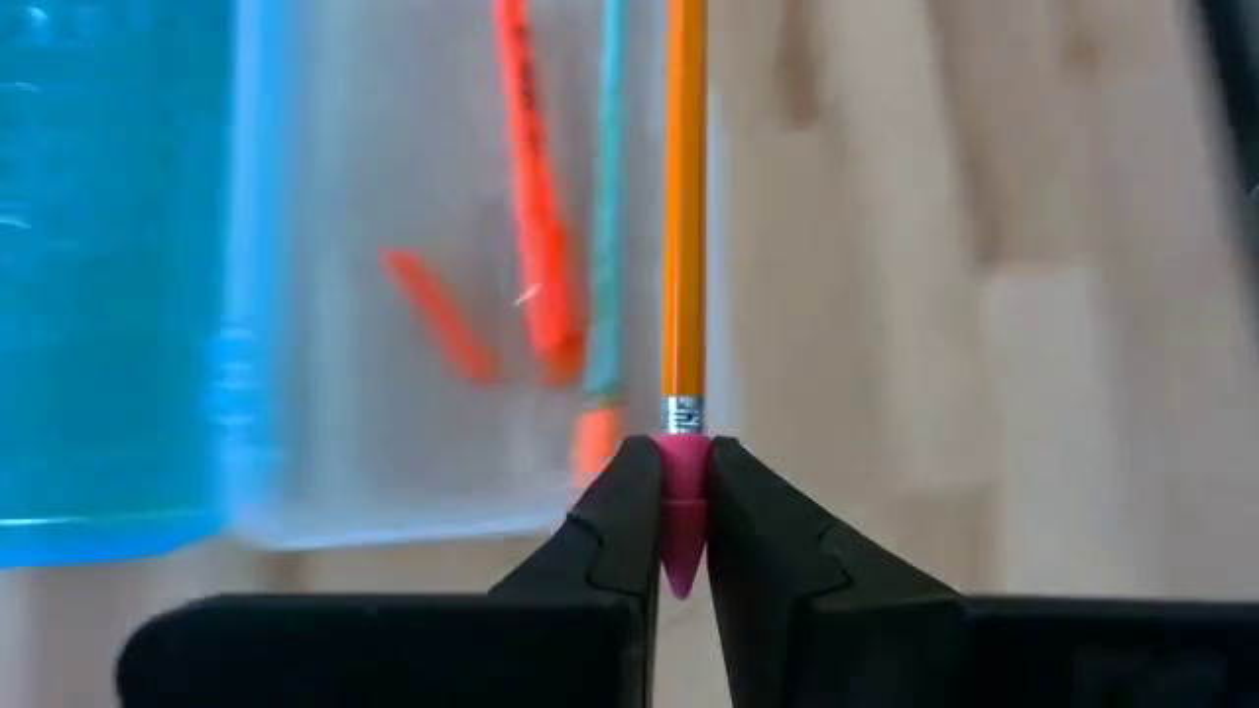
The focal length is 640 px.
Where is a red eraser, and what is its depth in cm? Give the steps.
Pixel: (683, 449)
Endpoints: (682, 435), (682, 596)
Apparent size = 596 - 435 = 161 px
Actual size: about 2.3 cm
Depth = focal length * actual size / apparent size = 640 * 2.3 / 161 = 9.1 cm
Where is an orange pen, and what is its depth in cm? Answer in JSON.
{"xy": [543, 252], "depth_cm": 20.5}
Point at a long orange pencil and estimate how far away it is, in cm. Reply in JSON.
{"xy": [675, 384], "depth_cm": 9.6}
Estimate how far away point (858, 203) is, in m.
0.216
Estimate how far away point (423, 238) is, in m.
0.210
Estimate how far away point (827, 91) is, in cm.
22.2
